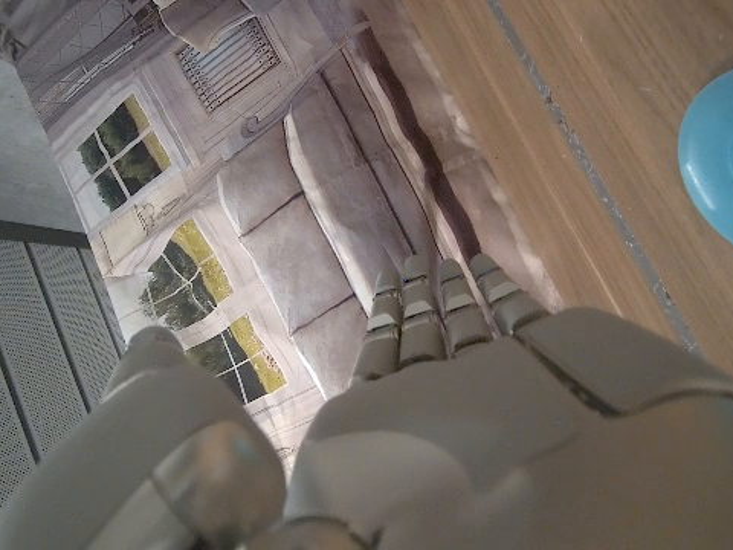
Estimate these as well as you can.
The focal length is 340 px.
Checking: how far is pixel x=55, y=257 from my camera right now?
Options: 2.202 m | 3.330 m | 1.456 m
1.456 m

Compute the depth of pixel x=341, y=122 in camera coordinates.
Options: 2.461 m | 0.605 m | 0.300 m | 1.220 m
0.605 m

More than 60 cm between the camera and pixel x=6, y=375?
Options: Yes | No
Yes

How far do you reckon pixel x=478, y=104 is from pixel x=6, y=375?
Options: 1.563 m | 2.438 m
1.563 m

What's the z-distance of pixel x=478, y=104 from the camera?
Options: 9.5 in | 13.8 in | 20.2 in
20.2 in

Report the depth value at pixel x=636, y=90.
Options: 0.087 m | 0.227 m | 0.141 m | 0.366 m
0.227 m

